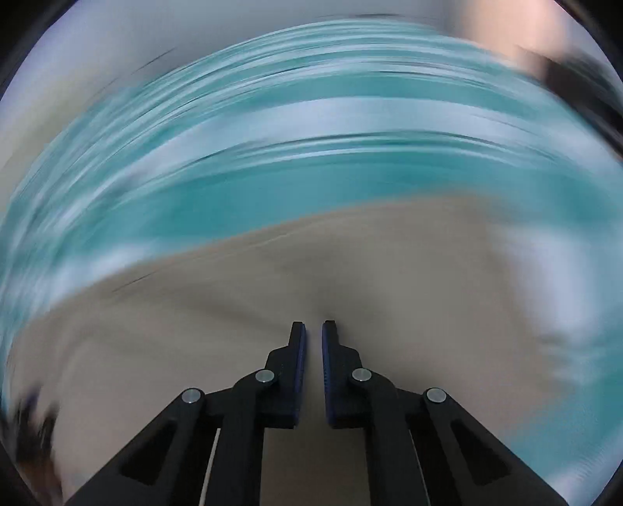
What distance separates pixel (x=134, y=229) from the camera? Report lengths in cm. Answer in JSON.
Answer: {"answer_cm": 17.3}
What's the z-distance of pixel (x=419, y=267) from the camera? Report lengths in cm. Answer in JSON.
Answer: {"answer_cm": 11.0}
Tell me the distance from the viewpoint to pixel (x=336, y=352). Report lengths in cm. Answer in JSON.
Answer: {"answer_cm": 8.8}
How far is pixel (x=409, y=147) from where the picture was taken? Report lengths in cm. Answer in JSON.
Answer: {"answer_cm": 15.0}
